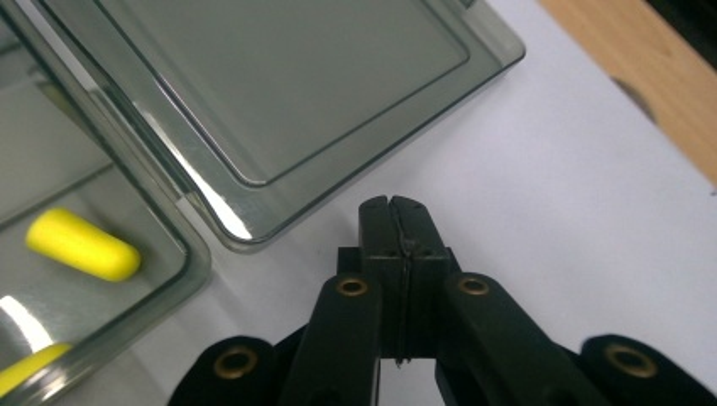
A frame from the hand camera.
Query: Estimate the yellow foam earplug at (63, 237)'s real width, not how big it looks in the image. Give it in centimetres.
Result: Something like 1.1 centimetres.
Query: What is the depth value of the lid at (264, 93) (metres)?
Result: 0.122 metres from the camera.
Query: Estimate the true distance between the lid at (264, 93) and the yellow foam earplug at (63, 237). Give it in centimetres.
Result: Close to 6.9 centimetres.
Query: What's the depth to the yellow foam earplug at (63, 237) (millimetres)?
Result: 90 millimetres or so.
